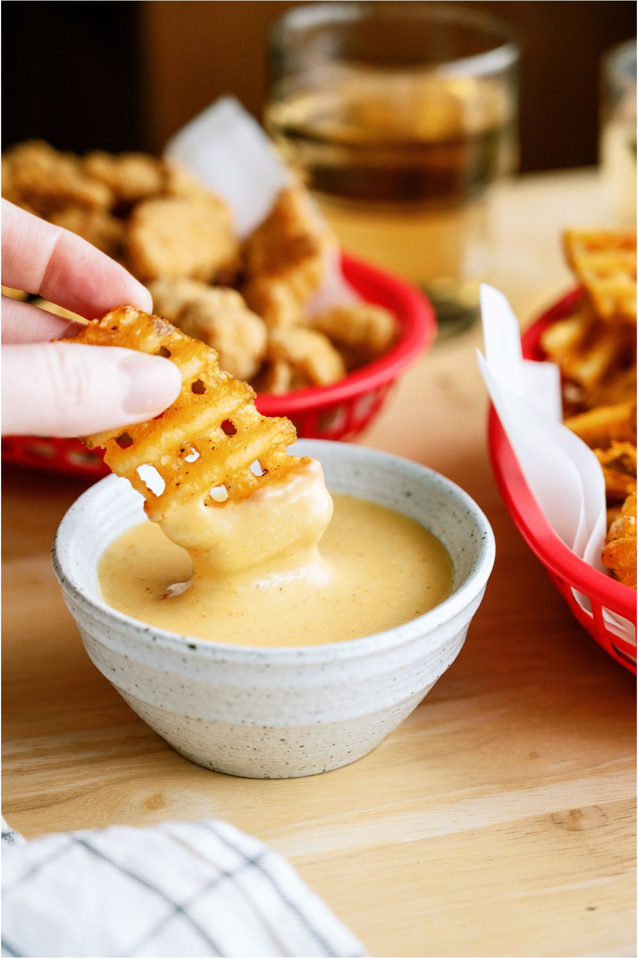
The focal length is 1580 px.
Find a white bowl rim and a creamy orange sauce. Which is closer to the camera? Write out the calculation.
White bowl rim: at (315, 650), depth ~ 37.6 cm
Creamy orange sauce: at (276, 569), depth ~ 41.7 cm
Depths: 37.6 < 41.7
Closer: white bowl rim
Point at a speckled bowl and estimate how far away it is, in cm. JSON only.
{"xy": [278, 681], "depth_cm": 37.9}
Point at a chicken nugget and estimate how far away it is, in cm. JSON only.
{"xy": [286, 258], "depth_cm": 63.1}
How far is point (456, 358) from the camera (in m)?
0.70
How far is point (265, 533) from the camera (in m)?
0.41
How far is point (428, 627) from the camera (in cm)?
38.7
